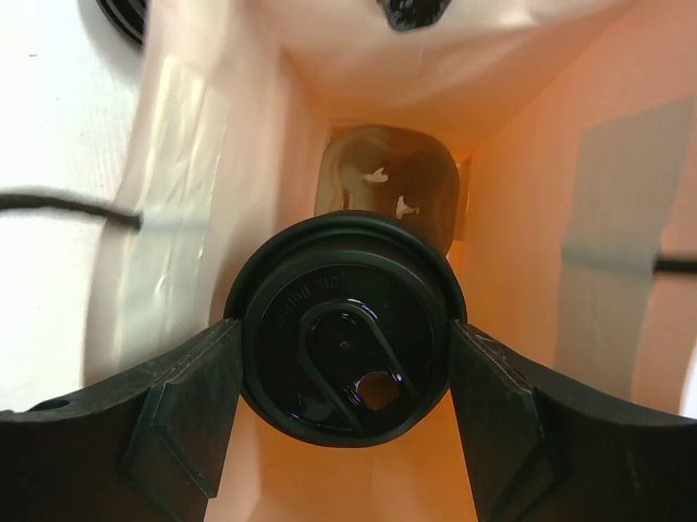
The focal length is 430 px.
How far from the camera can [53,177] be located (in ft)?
0.84

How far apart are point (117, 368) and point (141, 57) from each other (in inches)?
9.50

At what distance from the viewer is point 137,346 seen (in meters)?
0.11

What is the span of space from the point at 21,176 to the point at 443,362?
260 mm

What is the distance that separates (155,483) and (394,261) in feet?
0.28

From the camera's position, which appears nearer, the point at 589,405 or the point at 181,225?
the point at 589,405

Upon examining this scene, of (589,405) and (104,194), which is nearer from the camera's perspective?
(589,405)

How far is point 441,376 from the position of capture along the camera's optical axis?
5.50 inches

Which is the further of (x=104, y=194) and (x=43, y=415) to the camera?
(x=104, y=194)

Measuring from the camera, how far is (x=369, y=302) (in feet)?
0.45

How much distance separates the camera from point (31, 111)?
0.25 meters

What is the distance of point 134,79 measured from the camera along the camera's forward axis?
0.892ft

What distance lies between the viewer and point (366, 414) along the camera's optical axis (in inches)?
5.65

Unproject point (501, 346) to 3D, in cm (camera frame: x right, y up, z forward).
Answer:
(4.2, -2.3, 11.4)

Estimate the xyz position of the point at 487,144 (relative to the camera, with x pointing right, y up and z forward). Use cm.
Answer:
(8.3, 6.8, 25.3)

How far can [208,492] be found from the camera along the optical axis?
11.0 cm

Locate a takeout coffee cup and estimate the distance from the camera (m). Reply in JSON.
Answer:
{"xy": [346, 326], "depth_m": 0.140}

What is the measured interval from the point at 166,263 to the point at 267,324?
0.04m
